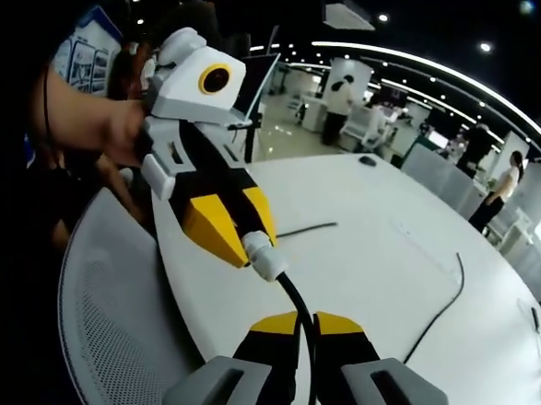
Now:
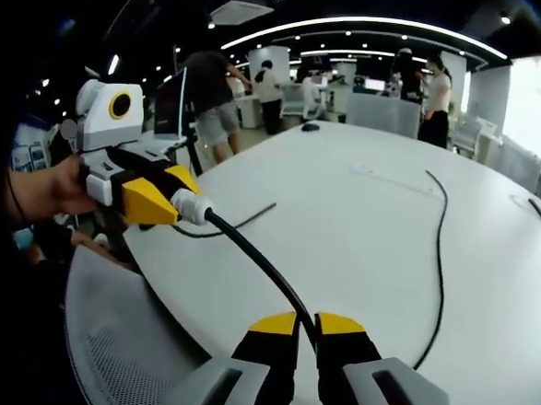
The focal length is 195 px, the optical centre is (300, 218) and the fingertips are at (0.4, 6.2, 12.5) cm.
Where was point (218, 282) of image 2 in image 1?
[235, 288]
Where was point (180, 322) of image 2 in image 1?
[182, 314]
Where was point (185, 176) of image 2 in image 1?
[263, 208]
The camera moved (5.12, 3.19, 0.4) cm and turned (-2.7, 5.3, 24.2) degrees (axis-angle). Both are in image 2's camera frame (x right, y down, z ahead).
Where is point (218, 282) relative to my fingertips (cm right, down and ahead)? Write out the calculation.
In image 1: (235, 288)
Lens distortion: too large to triangulate
Estimated depth ≈ 29.5 cm
Right of the camera ≈ -13.6 cm
Down from the camera ≈ 10.6 cm
From the fingertips = (right, down, depth) - fingertips = (-13.6, 10.6, 29.5) - (0.4, 6.2, 12.5) = (-14.0, 4.4, 17.0) cm
Between the fingers? no
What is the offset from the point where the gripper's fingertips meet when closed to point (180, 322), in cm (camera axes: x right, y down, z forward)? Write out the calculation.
In image 1: (182, 314)
Lens distortion: too large to triangulate
Estimated depth ≈ 23.1 cm
Right of the camera ≈ -18.8 cm
Down from the camera ≈ 16.3 cm
From the fingertips = (right, down, depth) - fingertips = (-18.8, 16.3, 23.1) - (0.4, 6.2, 12.5) = (-19.2, 10.1, 10.6) cm
Between the fingers? no
